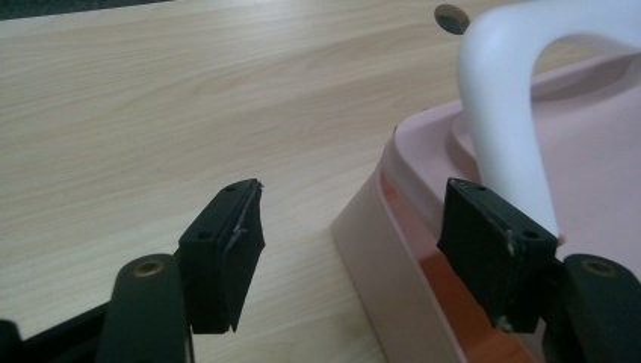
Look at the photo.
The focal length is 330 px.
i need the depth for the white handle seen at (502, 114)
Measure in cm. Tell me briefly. Estimated at 12.3 cm.
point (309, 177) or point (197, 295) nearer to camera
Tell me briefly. point (197, 295)
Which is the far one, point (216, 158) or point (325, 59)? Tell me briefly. The more distant is point (325, 59).
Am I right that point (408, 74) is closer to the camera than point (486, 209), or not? no
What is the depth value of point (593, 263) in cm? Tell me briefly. Roughly 6.4 cm.
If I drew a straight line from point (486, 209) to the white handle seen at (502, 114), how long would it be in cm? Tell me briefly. About 5.9 cm apart.
